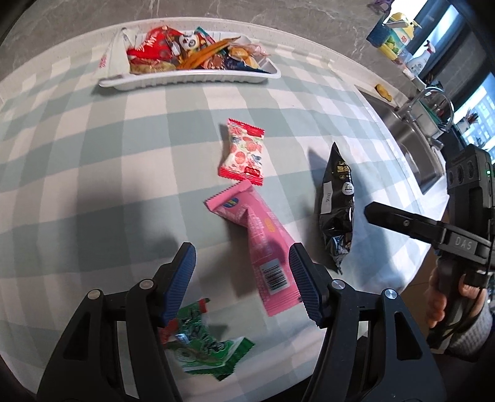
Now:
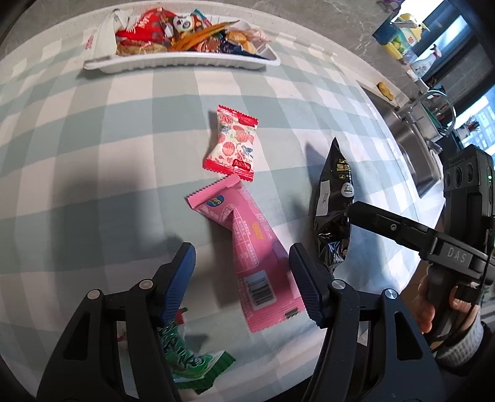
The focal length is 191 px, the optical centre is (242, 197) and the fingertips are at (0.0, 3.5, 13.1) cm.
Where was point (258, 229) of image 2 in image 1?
[270, 224]
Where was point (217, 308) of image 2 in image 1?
[235, 299]
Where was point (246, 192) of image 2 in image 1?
[257, 194]
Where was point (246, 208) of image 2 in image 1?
[258, 207]
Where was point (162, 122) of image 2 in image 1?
[178, 136]
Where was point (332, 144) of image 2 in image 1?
[332, 148]
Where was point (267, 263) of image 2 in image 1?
[280, 252]
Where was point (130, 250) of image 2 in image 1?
[154, 250]
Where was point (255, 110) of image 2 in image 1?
[261, 121]
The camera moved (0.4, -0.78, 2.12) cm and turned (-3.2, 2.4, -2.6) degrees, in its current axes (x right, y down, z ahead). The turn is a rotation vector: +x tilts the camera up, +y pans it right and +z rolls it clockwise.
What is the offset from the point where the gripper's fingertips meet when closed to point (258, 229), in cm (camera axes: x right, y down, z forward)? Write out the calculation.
In image 1: (270, 224)
Lens distortion: small
Without the rotation = (270, 224) rotated by (3.2, -2.4, 2.6) degrees = (261, 214)
Shift in y = 214 - 229 = -15 px
Pixels from centre = 214 - 197 = 17 px
Depth = (focal length · move down - pixels from centre · move ahead) / shift = (191 · (-0.78) - 17 · 2.12) / (-15) = (-148.98 - 36.04) / (-15) = -185.02 / (-15) = 12.3 cm
Right of the camera = (x - centre x) · depth / focal length = (258 - 242) · 12.3 / 191 = 1.0 cm
Down from the camera = (y - centre y) · depth / focal length = (229 - 197) · 12.3 / 191 = 2.1 cm
Offset = (right, down, depth) - fingertips = (1.0, 2.1, 12.3) - (0.0, 3.5, 13.1) = (1.0, -1.4, -0.8) cm
Between the fingers? maybe
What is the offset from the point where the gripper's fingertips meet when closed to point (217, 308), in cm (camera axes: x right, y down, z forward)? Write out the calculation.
In image 1: (235, 299)
Lens distortion: too large to triangulate
Depth by eye ≈ 13.0 cm
Right of the camera ≈ -2.0 cm
Down from the camera ≈ 8.6 cm
Offset = (right, down, depth) - fingertips = (-2.0, 8.6, 13.0) - (0.0, 3.5, 13.1) = (-2.0, 5.1, -0.1) cm
Between the fingers? no
